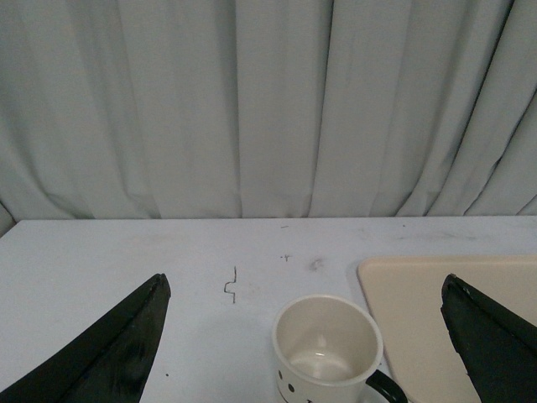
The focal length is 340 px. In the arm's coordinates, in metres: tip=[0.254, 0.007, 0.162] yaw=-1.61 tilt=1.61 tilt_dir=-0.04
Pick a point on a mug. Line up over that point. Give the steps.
Mug: at (327, 340)
Where the gripper would land: below the picture
Offset right in the picture: about 0.062 m
Offset up in the picture: about 0.174 m
Picture right, in the arm's axes = (cos(yaw), sin(yaw)) = (cos(-1.61), sin(-1.61)) = (-0.039, -0.999)
Picture up, in the arm's axes = (-sin(yaw), cos(yaw)) = (0.999, -0.039)
Move = offset right * picture right + offset up * picture up = 0.062 * (-0.039, -0.999) + 0.174 * (0.999, -0.039) = (0.171, -0.069) m
Goal = tip + move = (0.254, 0.007) + (0.171, -0.069) = (0.425, -0.062) m
Length of the move = sqrt(0.171^2 + (-0.069)^2) = 0.184 m
Already lined up (within 0.02 m)? 0.184 >= 0.02, so no
